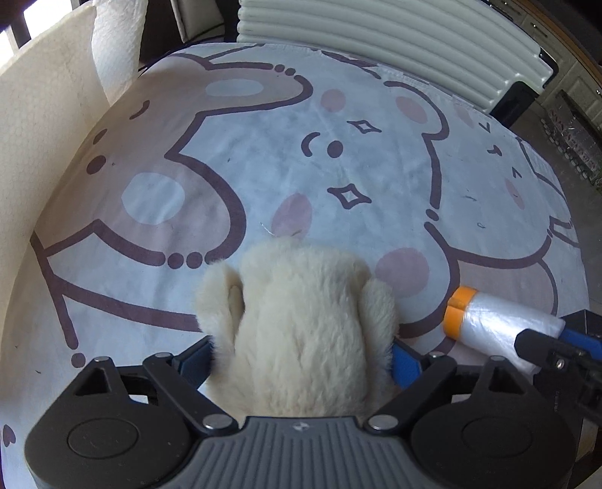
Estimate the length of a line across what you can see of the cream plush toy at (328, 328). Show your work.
Actual size ≈ 9.5 cm
Edge pixels: (203, 332), (399, 326)
Size in the image = √((399 − 203)² + (332 − 326)²) = 196 px
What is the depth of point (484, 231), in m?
0.241
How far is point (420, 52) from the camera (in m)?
0.274
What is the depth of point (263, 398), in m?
0.097
